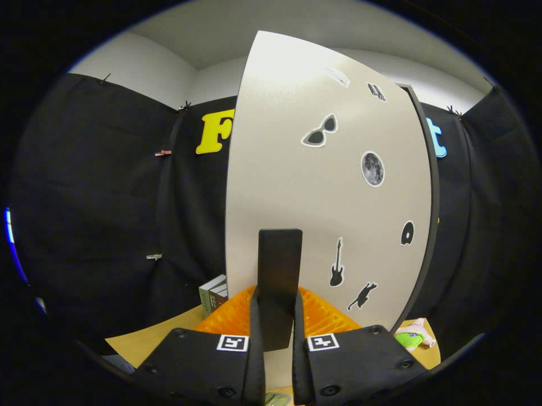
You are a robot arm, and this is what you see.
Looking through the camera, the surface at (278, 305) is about 111 millimetres away.
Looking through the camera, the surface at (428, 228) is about 240 millimetres away.
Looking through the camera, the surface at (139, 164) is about 837 millimetres away.
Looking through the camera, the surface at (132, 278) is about 742 millimetres away.
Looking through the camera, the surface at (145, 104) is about 782 millimetres away.
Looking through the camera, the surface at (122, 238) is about 734 millimetres away.
